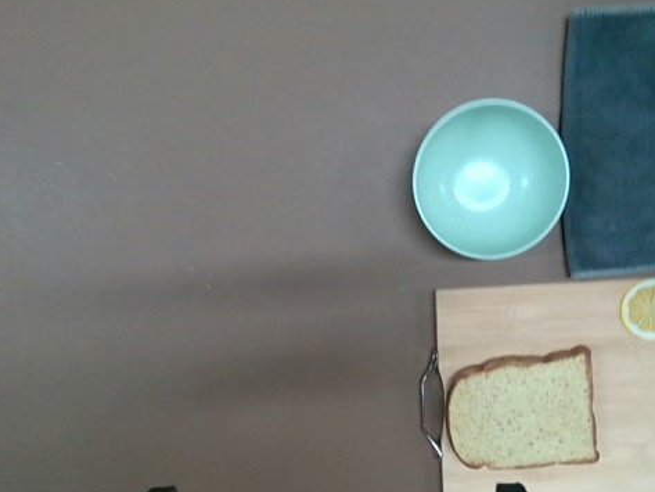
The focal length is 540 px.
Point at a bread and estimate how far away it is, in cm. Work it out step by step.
Position in the image: (519, 409)
Edges: (446, 415), (592, 404)
Size in pixels = sqrt((592 - 446)^2 + (415 - 404)^2) = 146 px
Real size: about 14.2 cm
Distance = focal length * real size / size in pixels = 540 * 14.2 / 146 = 52.5 cm
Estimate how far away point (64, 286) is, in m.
0.540
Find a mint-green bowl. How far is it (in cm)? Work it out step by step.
Position in the image: (492, 160)
Edges: (490, 99), (490, 259)
Size in pixels = 259 - 99 = 160 px
Real size: about 13.7 cm
Distance = focal length * real size / size in pixels = 540 * 13.7 / 160 = 46.2 cm
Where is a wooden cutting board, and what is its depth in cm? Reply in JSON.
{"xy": [640, 377], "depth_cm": 52.4}
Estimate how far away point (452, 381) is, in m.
0.523
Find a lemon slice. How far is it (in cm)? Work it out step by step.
Position in the image: (652, 308)
Edges: (652, 279), (652, 338)
Size in pixels = 338 - 279 = 59 px
Real size: about 5.8 cm
Distance = focal length * real size / size in pixels = 540 * 5.8 / 59 = 53.1 cm
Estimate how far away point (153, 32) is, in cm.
49.6
